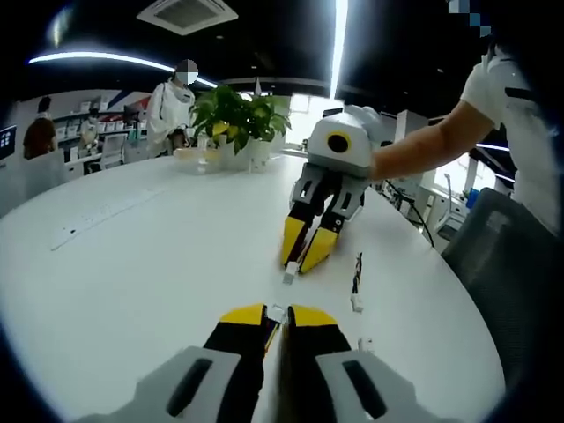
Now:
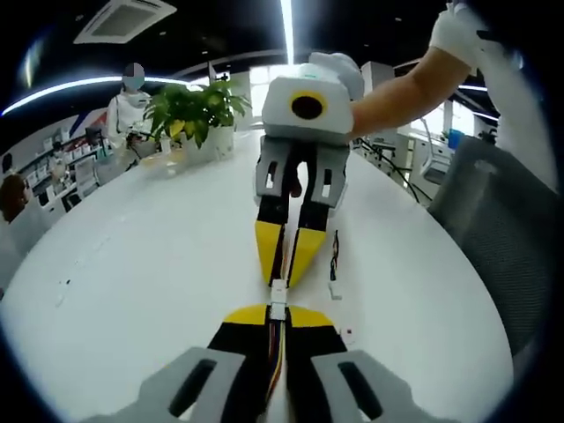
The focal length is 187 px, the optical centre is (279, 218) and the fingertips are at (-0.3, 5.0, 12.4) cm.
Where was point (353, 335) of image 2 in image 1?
[372, 344]
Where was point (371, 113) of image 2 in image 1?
[396, 158]
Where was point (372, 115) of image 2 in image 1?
[397, 159]
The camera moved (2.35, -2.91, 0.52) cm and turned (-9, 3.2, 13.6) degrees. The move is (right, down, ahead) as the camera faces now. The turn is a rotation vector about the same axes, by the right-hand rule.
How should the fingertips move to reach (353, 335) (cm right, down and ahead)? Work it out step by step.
Same point in image 1: (372, 344)
Lens distortion: noticeable, but triangulation still works here
Corrected for the turn = (372, 344) rotated by (9, -3.2, -13.6) degrees = (374, 282)
Disparity in y = 282 − 335 = -53 px
Pixels from centre = 282 − 218 = 64 px
Depth = (focal length × move down − pixels from centre × move ahead) / disparity = (187 × (-2.91) − 64 × 0.52) / (-53) = (-544.17 − 33.28) / (-53) = -577.45 / (-53) = 10.9 cm
Right of the camera ≈ 5.4 cm
Down from the camera ≈ 8.5 cm
From the fingertips = (right, down, depth) − fingertips = (5.4, 8.5, 10.9) − (-0.3, 5.0, 12.4) = (5.7, 3.5, -1.5) cm
Between the fingers? no
